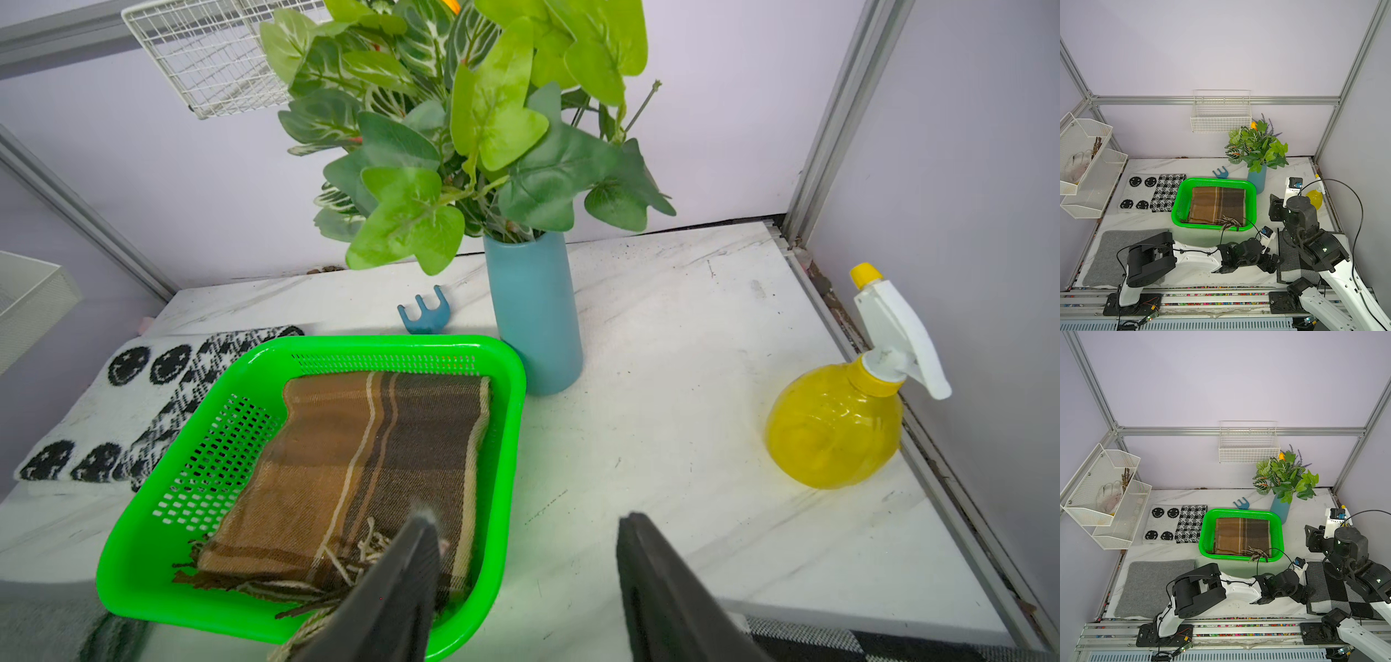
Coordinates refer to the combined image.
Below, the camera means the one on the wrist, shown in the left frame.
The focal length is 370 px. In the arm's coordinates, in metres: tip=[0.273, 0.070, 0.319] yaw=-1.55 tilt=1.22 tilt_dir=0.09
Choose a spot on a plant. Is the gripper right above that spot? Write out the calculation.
Plant: at (513, 122)
Going straight down, the gripper lands at: (589, 650)
Offset right in the image ~ -0.001 m
Offset up in the image ~ 0.169 m
Image right, in the arm's axes = (cos(yaw), sin(yaw)) = (cos(-1.55), sin(-1.55)) = (0.021, -1.000)
Image up, in the arm's axes = (-sin(yaw), cos(yaw)) = (1.000, 0.021)
Move = offset right * image right + offset up * image up = -0.001 * (0.021, -1.000) + 0.169 * (1.000, 0.021) = (0.169, 0.005) m
Goal = tip + move = (0.273, 0.070) + (0.169, 0.005) = (0.442, 0.075) m
Distance to move = sqrt(0.169**2 + 0.005**2) = 0.169 m
Lined up (within 0.02 m)? 0.169 >= 0.02, so no
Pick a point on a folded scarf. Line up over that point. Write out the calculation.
Folded scarf: at (365, 459)
Going straight down, the gripper lands at: (589, 650)
Offset right in the image ~ -0.220 m
Offset up in the image ~ 0.147 m
Image right, in the arm's axes = (cos(yaw), sin(yaw)) = (cos(-1.55), sin(-1.55)) = (0.021, -1.000)
Image up, in the arm's axes = (-sin(yaw), cos(yaw)) = (1.000, 0.021)
Move = offset right * image right + offset up * image up = -0.220 * (0.021, -1.000) + 0.147 * (1.000, 0.021) = (0.142, 0.223) m
Goal = tip + move = (0.273, 0.070) + (0.142, 0.223) = (0.415, 0.293) m
Distance to move = sqrt(0.142**2 + 0.223**2) = 0.264 m
Lined up before the move (within 0.02 m)? 0.264 >= 0.02, so no
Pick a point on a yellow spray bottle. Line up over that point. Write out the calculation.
Yellow spray bottle: at (831, 429)
Going straight down, the gripper lands at: (589, 650)
Offset right in the image ~ 0.221 m
Offset up in the image ~ 0.128 m
Image right, in the arm's axes = (cos(yaw), sin(yaw)) = (cos(-1.55), sin(-1.55)) = (0.021, -1.000)
Image up, in the arm's axes = (-sin(yaw), cos(yaw)) = (1.000, 0.021)
Move = offset right * image right + offset up * image up = 0.221 * (0.021, -1.000) + 0.128 * (1.000, 0.021) = (0.133, -0.218) m
Goal = tip + move = (0.273, 0.070) + (0.133, -0.218) = (0.406, -0.148) m
Distance to move = sqrt(0.133**2 + (-0.218)**2) = 0.255 m
Lined up before the move (within 0.02 m)? 0.255 >= 0.02, so no
